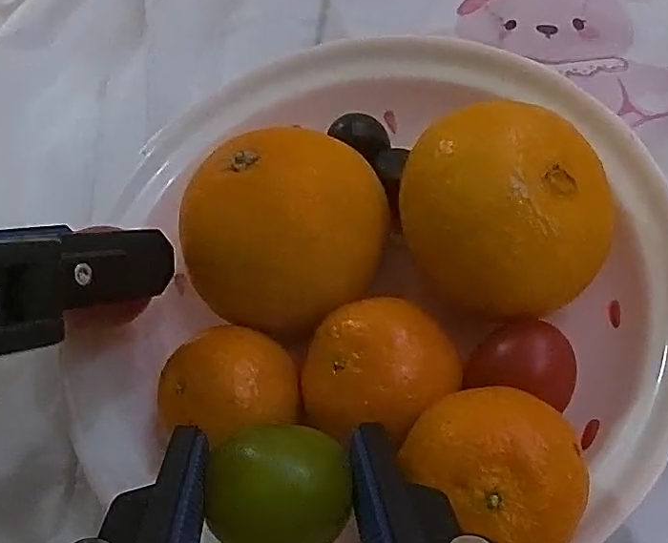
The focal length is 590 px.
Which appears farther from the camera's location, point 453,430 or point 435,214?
point 435,214

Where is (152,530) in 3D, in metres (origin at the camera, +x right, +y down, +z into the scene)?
(-0.027, 0.039, 0.080)

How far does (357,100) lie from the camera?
216 mm

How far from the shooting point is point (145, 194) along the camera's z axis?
0.208 m

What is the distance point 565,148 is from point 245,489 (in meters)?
0.115

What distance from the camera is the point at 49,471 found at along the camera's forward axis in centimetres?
17.3

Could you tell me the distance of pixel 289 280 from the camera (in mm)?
157

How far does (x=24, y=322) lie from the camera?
88 mm

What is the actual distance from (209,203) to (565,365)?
0.344 feet

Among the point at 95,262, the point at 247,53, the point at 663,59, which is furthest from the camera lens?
the point at 247,53

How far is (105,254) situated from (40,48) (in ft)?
0.676

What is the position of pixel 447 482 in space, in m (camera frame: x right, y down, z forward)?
(0.023, 0.042, 0.112)

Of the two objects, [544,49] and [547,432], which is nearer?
[547,432]

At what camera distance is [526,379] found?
141 millimetres

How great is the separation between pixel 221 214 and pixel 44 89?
0.171 m

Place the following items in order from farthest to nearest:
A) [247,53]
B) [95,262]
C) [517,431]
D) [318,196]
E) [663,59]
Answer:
1. [247,53]
2. [663,59]
3. [318,196]
4. [95,262]
5. [517,431]

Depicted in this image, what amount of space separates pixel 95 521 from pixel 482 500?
0.123 metres

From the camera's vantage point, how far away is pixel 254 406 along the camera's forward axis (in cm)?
14.8

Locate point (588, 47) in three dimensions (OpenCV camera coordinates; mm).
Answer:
(102, -88, 206)

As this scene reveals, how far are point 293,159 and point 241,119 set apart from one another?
68 mm

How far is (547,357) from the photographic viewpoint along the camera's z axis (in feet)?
0.466

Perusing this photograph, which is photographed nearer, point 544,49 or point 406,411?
point 406,411

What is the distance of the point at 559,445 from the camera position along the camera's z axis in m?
0.113
